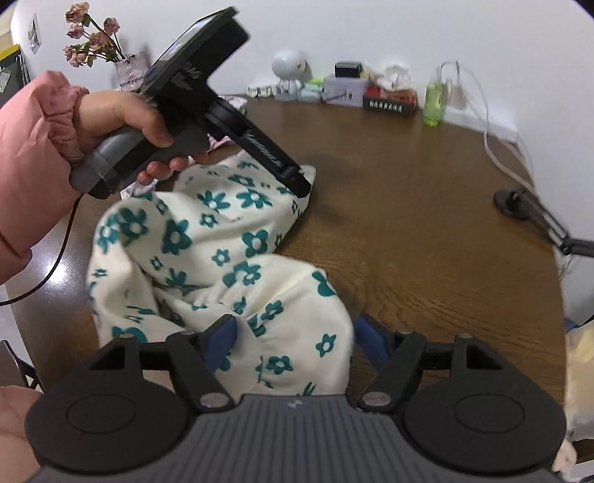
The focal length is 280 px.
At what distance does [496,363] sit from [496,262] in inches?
8.96

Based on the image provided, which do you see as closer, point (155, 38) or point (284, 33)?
point (284, 33)

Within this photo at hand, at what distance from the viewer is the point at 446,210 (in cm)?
29.4

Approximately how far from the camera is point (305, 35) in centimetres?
52.3

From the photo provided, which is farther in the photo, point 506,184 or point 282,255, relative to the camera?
point 506,184

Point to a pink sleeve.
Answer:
(33, 156)

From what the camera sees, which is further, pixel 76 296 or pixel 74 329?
pixel 76 296

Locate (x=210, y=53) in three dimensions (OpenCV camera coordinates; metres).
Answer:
(-0.061, -0.138, 0.148)

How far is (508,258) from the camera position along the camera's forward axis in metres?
0.24

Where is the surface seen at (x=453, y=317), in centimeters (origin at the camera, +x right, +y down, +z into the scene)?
(13.2, 5.5, 20.6)

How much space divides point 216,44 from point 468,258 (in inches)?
11.47

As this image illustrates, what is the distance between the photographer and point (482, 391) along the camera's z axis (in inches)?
2.01

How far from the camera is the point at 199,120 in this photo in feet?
0.59

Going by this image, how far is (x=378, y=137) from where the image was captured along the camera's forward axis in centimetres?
42.7

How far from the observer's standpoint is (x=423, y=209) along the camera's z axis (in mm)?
298

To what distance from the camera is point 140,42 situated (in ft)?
2.34

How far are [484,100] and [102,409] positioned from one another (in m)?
0.67

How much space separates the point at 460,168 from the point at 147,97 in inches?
15.87
